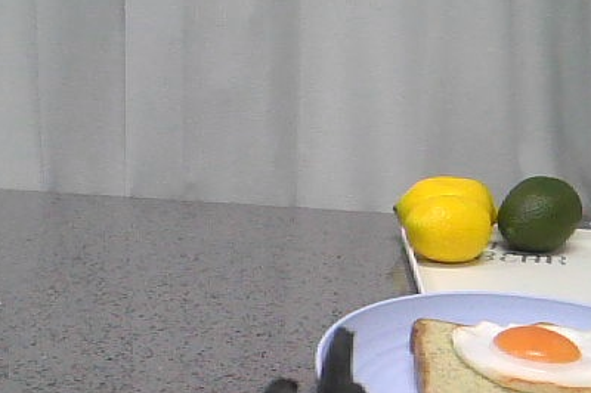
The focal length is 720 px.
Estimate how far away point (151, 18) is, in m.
0.73
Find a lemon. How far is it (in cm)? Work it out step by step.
Location: (448, 228)
Opposite edges: (405, 229), (491, 229)
Span in pixels = 491 − 405 = 86 px
True span ≈ 7.0 cm
Depth = focal length × true span / span in pixels = 720 × 7.0 / 86 = 58.6 cm
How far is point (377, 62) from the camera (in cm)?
75.2
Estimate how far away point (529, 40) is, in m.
0.75
